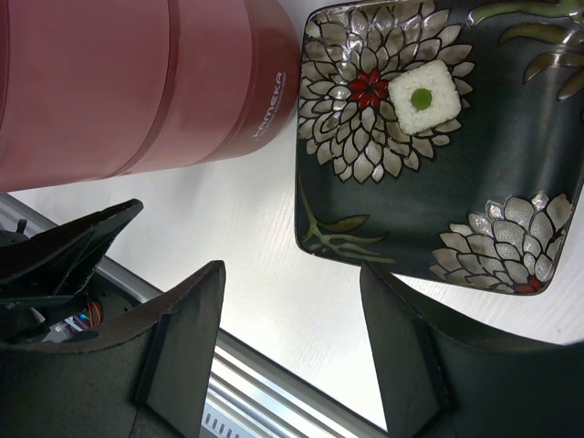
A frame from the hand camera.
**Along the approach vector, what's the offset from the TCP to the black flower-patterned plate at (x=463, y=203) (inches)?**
Roughly 4 inches.

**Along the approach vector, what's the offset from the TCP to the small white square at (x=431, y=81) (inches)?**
Roughly 5 inches.

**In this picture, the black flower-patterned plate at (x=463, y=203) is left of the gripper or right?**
Right.

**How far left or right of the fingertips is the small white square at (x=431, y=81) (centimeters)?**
Right by 9 centimeters.

